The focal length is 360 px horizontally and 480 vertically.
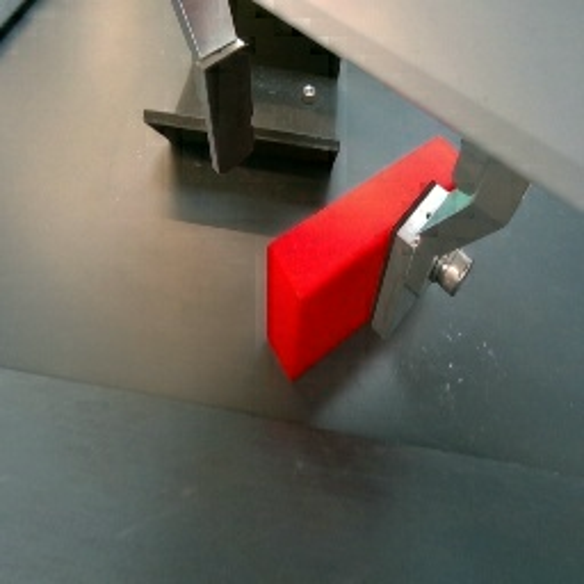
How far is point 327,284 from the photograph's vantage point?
0.140 metres

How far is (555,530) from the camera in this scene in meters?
0.131

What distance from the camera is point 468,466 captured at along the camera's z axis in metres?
0.157

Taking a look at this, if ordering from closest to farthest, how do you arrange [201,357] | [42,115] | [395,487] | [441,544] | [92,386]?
[441,544], [395,487], [92,386], [201,357], [42,115]

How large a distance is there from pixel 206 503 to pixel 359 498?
5.5 centimetres

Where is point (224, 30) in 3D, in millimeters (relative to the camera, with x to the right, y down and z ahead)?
(-25, -81, 147)

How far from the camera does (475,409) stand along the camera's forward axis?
184 millimetres

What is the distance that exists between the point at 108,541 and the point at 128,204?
170 mm

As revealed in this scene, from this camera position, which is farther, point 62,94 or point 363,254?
point 62,94

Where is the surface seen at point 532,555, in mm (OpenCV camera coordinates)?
(84, 67, 120)

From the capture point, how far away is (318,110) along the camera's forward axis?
0.269m

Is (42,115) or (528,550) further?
(42,115)

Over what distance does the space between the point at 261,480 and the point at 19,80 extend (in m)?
0.308

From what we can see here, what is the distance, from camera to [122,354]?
18.9 cm

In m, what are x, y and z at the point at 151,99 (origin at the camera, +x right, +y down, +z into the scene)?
(-0.105, -0.114, 0.278)

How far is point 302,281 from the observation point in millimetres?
137

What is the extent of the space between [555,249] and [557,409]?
0.088 meters

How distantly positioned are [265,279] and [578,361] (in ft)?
0.590

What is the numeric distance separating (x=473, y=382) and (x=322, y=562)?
12.5 centimetres

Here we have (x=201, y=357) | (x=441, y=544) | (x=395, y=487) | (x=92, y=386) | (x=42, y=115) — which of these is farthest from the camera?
(x=42, y=115)

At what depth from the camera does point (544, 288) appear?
218mm

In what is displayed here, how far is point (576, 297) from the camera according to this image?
0.708 ft
